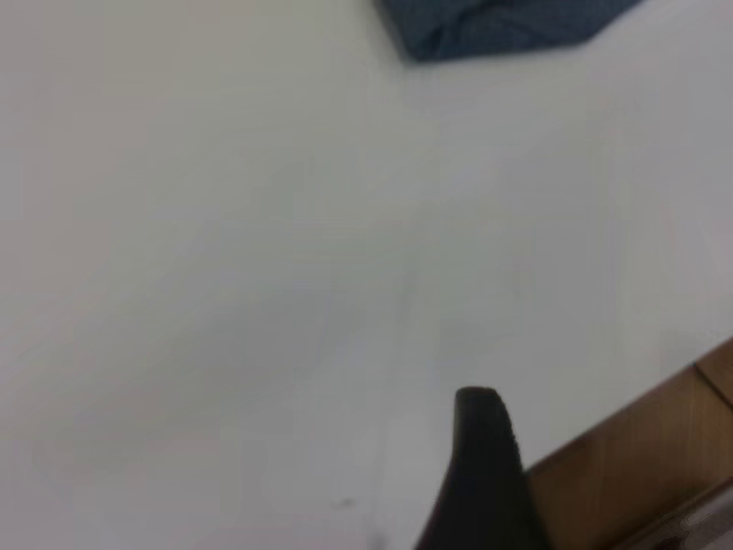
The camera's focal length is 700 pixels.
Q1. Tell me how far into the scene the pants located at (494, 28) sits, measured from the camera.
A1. I'd say 48.5 cm.

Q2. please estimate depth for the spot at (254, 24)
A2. Close to 50.3 cm.

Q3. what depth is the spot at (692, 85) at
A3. The camera is 49.1 cm from the spot at (692, 85).

